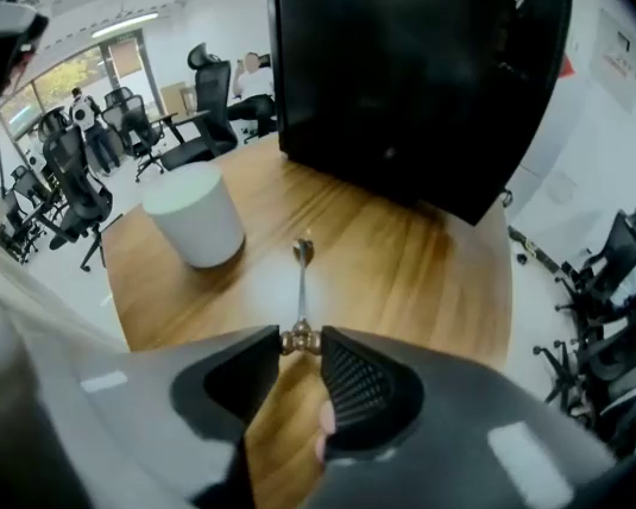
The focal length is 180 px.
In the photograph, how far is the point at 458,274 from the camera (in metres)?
0.203

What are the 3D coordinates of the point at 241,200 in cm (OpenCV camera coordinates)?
(-12.1, -8.6, 26.1)

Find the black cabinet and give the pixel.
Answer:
(417, 64)

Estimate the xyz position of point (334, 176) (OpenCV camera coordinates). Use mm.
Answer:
(32, -142, 310)

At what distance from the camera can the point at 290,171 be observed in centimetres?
31.3

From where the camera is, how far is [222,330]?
0.153m

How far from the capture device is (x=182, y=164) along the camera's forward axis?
3.018ft

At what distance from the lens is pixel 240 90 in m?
1.485

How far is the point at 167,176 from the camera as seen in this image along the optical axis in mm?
143

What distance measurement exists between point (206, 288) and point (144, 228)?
18.4 centimetres

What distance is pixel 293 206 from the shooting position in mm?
258

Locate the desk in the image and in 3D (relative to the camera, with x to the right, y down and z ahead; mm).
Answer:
(427, 277), at (131, 29, 199)

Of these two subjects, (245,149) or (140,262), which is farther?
(245,149)

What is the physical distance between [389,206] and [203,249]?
10.36 inches

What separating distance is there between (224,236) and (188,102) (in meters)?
4.991

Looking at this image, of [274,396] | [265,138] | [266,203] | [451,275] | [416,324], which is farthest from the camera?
[265,138]

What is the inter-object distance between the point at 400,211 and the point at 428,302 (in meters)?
0.147

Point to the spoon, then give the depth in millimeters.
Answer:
[303,252], 201 millimeters

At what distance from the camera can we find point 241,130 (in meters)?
2.175

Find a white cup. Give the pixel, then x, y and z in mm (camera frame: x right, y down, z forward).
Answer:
(194,219), at (-106, -29, 130)

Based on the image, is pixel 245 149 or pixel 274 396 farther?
pixel 245 149
